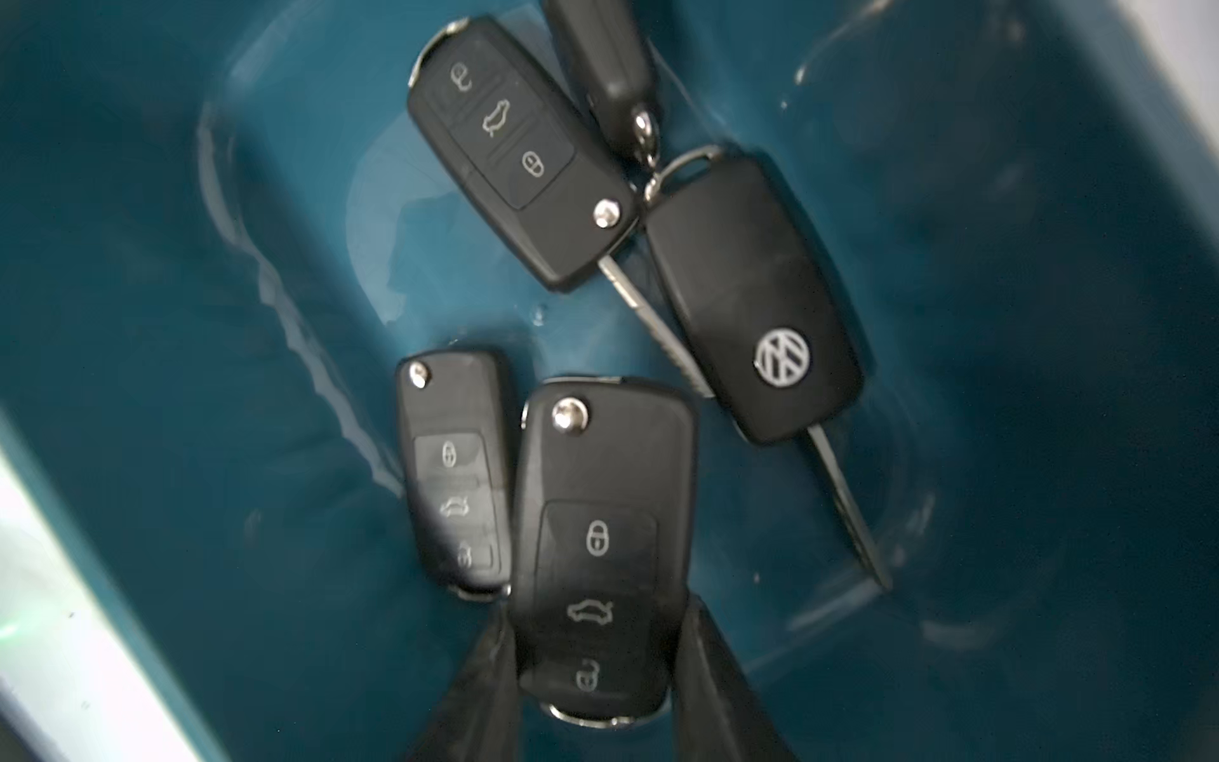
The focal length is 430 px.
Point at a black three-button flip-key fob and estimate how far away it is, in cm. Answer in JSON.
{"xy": [535, 170], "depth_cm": 10.4}
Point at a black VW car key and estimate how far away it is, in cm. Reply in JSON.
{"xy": [746, 289], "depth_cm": 10.0}
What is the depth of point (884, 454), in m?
0.112
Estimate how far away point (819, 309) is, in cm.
9.9
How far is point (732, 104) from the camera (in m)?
0.107
